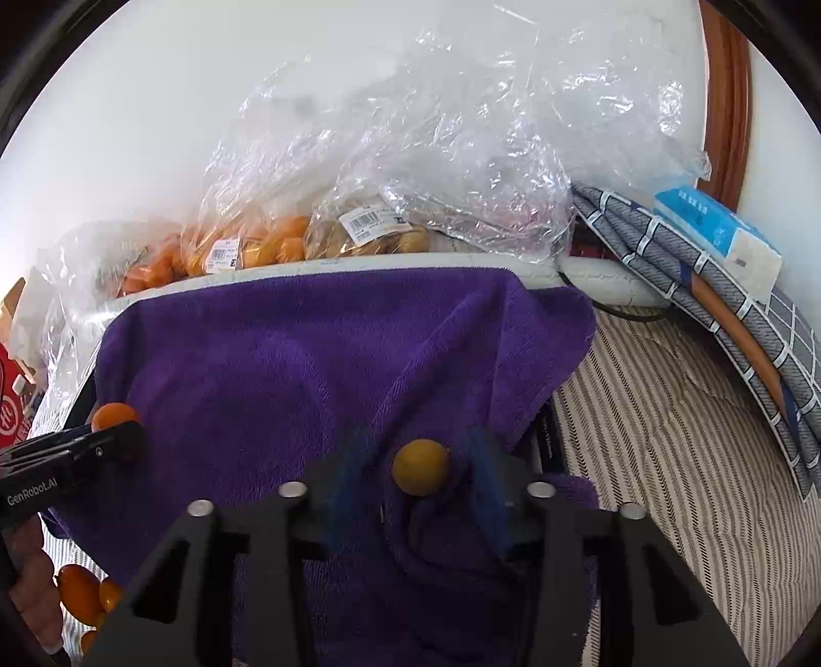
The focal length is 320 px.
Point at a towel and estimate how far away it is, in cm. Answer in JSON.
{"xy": [246, 380], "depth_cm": 17.9}
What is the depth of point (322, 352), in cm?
18.5
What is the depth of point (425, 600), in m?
0.09
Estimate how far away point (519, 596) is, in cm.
8.9
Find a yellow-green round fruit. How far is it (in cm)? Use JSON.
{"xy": [420, 469], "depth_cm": 11.7}
